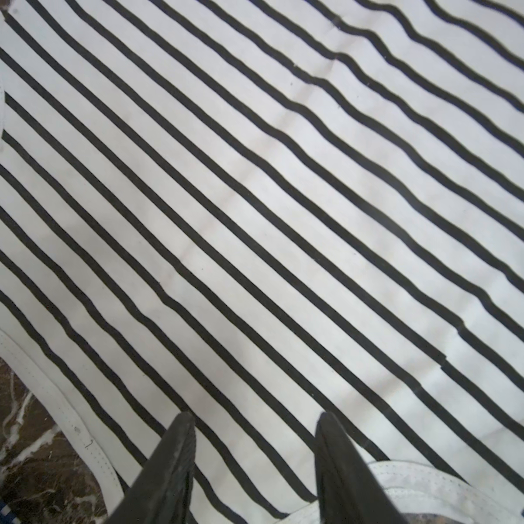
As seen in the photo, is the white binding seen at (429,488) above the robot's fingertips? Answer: No.
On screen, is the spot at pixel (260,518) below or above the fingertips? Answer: The spot at pixel (260,518) appears below the fingertips in the frame.
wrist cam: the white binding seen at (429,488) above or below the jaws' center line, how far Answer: Measured in the wrist cam image, the white binding seen at (429,488)'s vertical distance from the end effector's aim line is 0.073 meters down.
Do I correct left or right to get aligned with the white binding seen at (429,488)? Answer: For alignment with the white binding seen at (429,488), the direction of travel is right.
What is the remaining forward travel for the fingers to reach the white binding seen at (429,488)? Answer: Only counting the approach direction, the white binding seen at (429,488) is forward of the fingertip plane by 0.020 meters.
